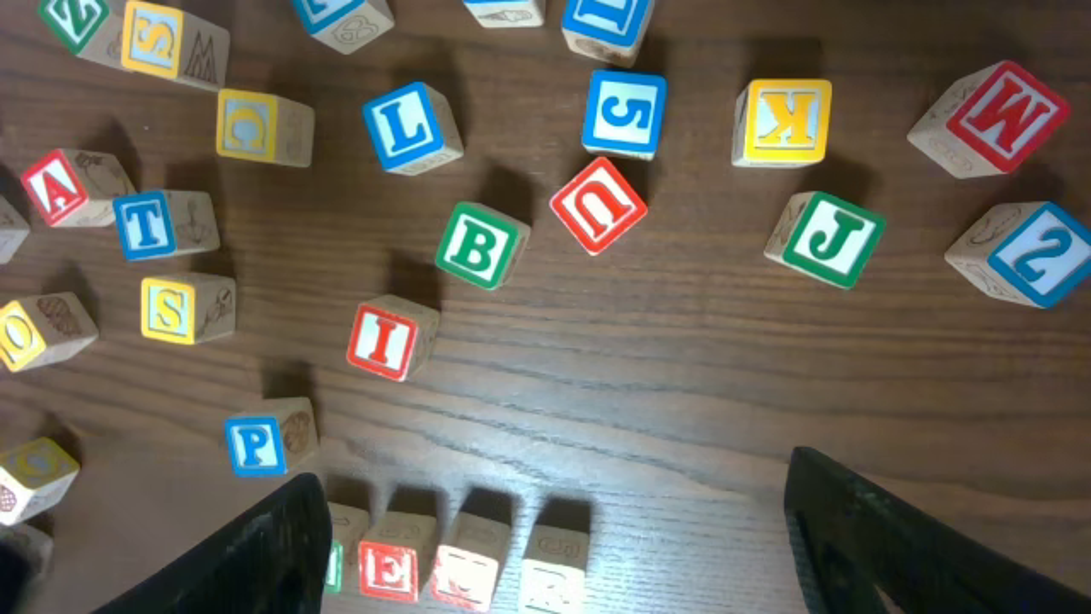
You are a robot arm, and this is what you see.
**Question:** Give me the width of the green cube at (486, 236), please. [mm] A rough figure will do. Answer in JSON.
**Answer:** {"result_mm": 32}

